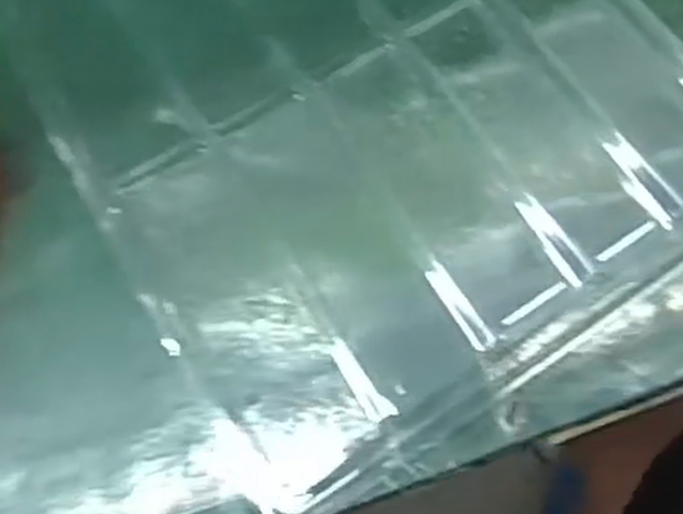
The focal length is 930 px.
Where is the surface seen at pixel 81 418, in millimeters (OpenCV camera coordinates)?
(-86, 52, 325)

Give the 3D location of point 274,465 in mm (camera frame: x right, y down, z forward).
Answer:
(-21, 65, 311)

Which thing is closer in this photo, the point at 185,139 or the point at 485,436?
the point at 485,436

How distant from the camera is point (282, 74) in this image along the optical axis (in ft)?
1.182

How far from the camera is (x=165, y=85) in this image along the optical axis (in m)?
0.360

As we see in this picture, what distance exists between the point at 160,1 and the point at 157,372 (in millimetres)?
153

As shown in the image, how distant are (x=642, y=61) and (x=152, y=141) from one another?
19.3 centimetres

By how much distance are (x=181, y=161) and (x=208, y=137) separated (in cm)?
1.4

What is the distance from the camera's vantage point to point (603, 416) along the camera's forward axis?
321 mm

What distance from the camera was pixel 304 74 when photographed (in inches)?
14.19

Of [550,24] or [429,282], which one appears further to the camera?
[550,24]

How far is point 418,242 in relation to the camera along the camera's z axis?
1.106 ft

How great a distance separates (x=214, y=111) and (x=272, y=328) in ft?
0.289

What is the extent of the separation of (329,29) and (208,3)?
0.052 meters

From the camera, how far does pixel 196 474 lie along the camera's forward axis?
12.35 inches

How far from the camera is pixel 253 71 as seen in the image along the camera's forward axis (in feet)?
1.187

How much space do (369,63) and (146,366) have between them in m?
0.140

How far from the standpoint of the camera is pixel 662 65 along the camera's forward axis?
35.8cm

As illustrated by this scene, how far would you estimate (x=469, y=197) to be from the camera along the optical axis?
34.1cm

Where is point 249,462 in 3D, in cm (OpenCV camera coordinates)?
(-2.9, 6.4, 31.2)

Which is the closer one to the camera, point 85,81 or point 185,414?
point 185,414
